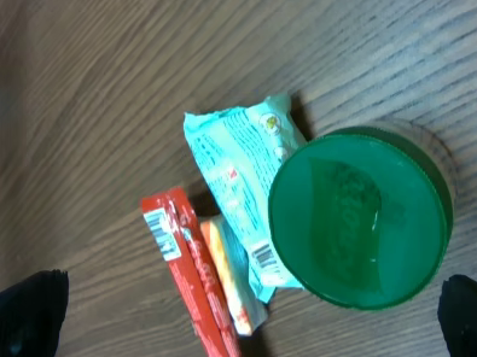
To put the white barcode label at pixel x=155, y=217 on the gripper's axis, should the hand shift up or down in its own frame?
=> down
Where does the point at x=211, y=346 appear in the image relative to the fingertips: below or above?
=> below
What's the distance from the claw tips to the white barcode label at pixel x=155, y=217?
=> approximately 6.5 in
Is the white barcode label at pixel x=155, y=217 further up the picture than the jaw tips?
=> yes
